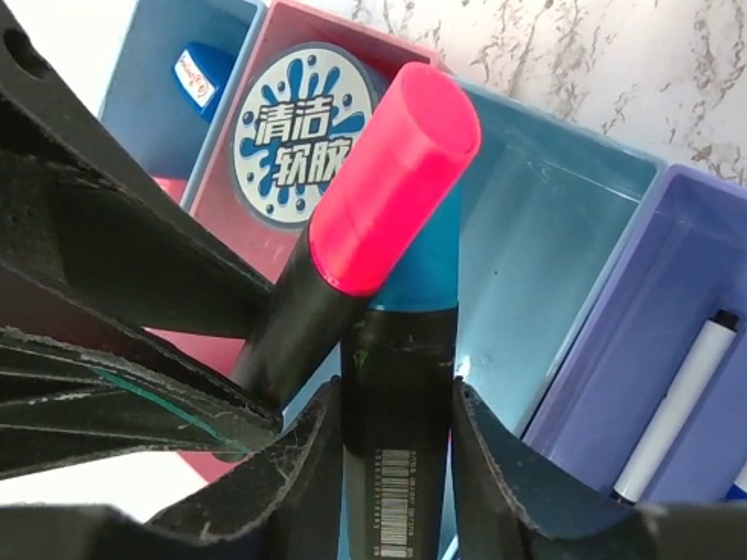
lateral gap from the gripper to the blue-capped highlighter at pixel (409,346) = 0.2cm to the right
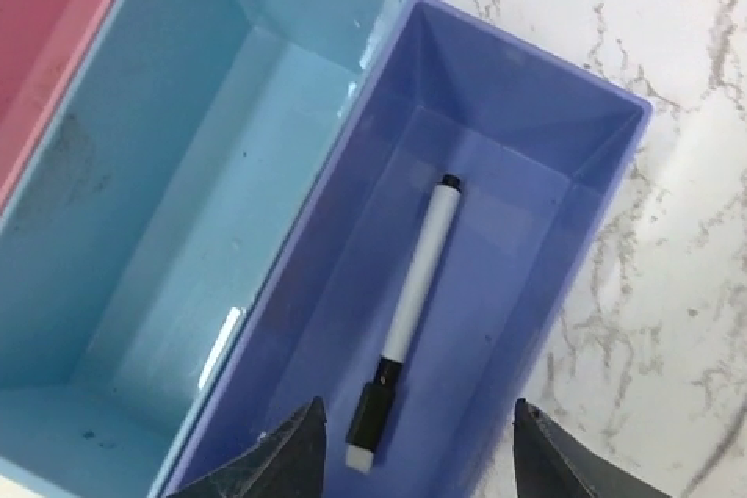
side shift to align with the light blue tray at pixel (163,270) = 10.0cm to the left
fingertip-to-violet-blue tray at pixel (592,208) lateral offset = 5.1cm to the right
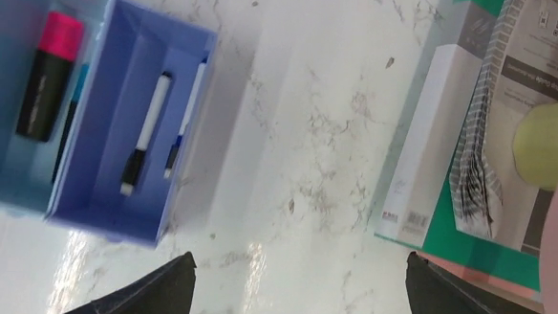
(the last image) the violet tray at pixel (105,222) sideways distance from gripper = 14.9cm to the left
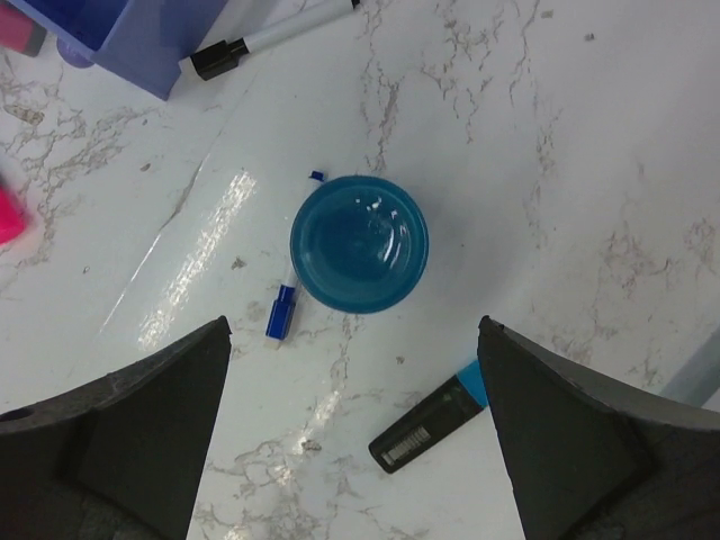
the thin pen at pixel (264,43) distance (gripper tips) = 20.0cm
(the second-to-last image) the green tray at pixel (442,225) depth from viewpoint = 36.1cm
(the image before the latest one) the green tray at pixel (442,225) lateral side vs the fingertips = Right
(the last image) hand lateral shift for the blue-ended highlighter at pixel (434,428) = 4.9cm to the right
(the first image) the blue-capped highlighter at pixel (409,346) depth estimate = 12.6cm
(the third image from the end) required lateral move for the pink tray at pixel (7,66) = Left
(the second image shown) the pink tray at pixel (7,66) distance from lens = 22.8cm
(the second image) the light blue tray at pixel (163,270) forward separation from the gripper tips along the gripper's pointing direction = 9.3cm
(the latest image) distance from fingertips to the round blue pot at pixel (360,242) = 6.3cm
